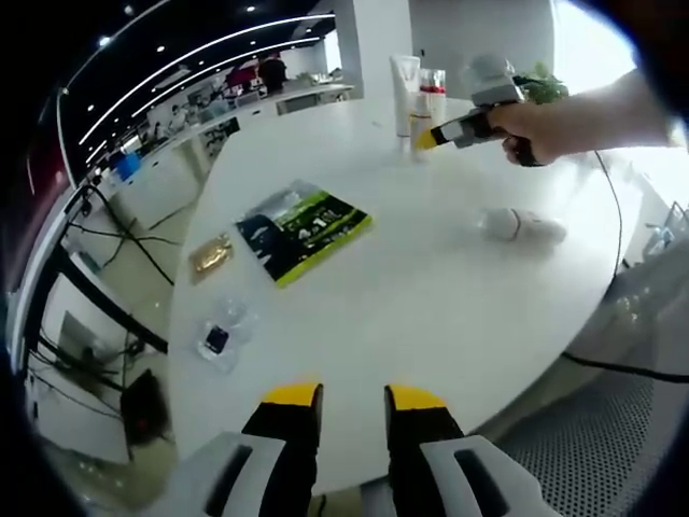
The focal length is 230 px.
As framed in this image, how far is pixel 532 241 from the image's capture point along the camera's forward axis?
0.203 m

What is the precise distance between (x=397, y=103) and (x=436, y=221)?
229mm

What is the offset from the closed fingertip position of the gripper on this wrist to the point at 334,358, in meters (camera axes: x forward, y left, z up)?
(0.032, 0.012, -0.005)

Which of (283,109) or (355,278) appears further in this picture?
(283,109)

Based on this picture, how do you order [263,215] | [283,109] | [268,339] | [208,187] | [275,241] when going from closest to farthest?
[268,339]
[275,241]
[263,215]
[208,187]
[283,109]

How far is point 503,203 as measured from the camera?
247mm

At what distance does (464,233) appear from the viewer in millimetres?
217

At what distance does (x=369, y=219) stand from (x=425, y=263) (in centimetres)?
7.7

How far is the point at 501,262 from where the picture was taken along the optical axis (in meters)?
0.190

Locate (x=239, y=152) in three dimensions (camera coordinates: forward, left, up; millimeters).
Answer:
(499, 321, 356)

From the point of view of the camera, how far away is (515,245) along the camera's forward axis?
202 millimetres

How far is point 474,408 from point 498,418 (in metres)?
0.022

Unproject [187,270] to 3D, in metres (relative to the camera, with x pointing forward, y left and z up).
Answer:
(0.231, 0.211, 0.013)

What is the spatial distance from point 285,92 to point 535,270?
3462mm

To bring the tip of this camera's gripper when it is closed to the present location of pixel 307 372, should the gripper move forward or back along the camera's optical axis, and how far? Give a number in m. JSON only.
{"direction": "forward", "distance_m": 0.028}

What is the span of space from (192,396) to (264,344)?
8.8 cm

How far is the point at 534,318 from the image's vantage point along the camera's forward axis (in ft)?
0.496

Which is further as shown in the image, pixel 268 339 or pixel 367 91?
pixel 367 91

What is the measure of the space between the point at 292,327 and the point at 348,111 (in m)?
0.786

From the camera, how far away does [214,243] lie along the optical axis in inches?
9.97

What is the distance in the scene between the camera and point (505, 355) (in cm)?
13.9

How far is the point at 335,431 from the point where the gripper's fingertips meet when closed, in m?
0.049

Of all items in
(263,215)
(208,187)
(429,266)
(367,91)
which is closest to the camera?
(429,266)

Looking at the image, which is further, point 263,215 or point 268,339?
point 263,215

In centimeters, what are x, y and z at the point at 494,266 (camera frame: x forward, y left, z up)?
(18.8, -13.3, 1.4)

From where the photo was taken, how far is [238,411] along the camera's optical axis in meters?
0.134

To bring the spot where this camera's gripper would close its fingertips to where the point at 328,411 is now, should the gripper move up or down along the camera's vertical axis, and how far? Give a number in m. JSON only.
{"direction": "down", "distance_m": 0.037}
